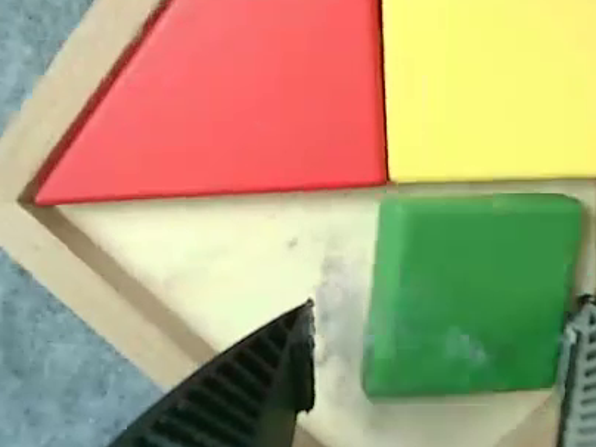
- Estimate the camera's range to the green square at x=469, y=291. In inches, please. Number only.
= 4.7
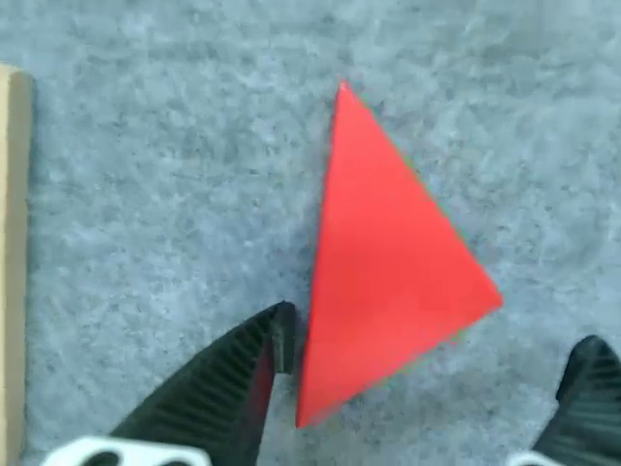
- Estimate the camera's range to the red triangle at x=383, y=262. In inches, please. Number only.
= 4.2
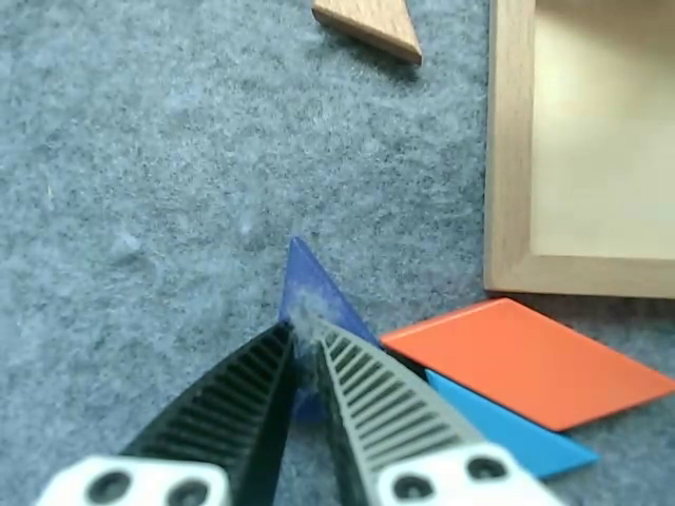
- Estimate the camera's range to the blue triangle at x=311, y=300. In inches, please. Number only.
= 5.0
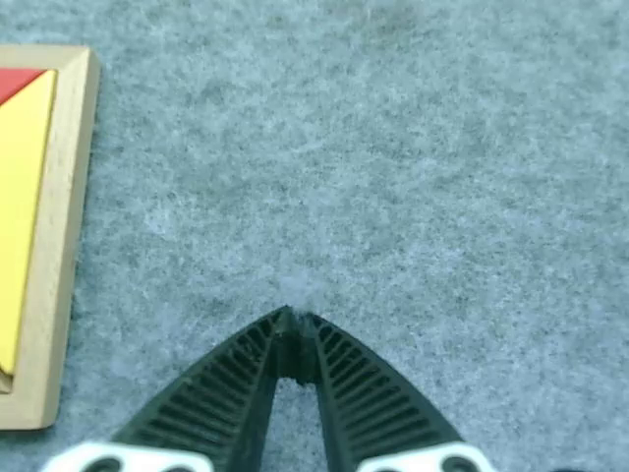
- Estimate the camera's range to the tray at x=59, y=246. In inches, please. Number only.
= 5.3
